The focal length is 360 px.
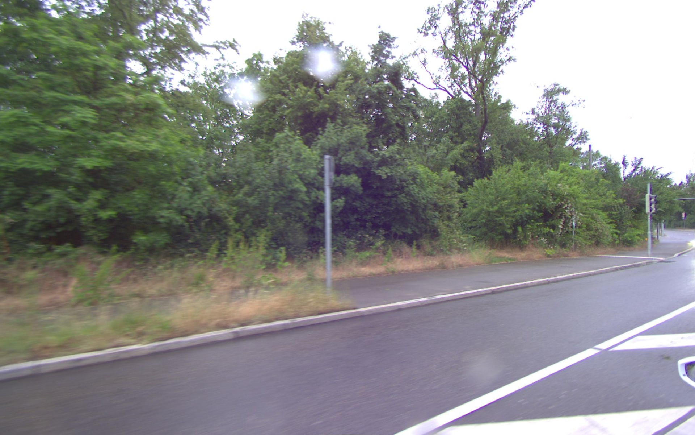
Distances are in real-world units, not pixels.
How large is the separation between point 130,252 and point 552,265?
13.9m

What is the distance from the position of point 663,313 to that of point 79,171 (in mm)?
12551

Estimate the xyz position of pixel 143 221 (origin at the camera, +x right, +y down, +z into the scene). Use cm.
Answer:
(-611, 5, 1056)

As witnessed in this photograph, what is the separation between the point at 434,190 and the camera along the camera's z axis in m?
17.1

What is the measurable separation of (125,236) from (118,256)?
1.95 meters

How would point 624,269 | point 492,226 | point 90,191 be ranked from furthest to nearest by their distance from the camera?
point 492,226 → point 624,269 → point 90,191

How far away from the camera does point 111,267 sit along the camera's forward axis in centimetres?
923

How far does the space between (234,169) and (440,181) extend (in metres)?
8.89

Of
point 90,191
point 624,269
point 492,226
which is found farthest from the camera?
point 492,226

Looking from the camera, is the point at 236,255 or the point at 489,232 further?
the point at 489,232

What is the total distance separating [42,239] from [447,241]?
1474cm

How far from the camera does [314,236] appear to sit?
13.6m

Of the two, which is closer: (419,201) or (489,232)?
(419,201)

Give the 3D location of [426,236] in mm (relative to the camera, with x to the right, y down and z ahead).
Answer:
(3541, 732, 16489)

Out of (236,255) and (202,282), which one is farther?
(236,255)

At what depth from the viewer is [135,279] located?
31.2 ft

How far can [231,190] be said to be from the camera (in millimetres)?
11514

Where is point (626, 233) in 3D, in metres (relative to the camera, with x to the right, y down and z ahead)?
(19.19, 0.86, 24.76)

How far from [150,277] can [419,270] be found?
840 centimetres

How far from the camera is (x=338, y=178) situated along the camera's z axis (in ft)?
42.3

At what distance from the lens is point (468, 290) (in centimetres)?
833

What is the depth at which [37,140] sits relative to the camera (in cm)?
982

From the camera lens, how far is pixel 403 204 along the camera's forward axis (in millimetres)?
14250
